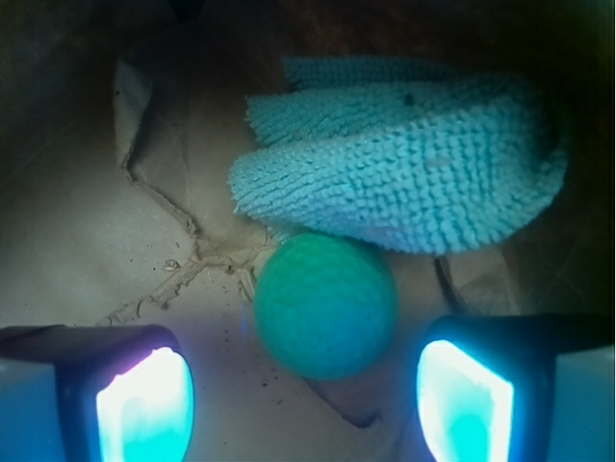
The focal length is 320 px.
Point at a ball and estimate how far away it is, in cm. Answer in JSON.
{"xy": [325, 294], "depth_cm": 7.3}
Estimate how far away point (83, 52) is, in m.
0.101
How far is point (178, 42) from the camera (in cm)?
10.4
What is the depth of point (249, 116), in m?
0.095
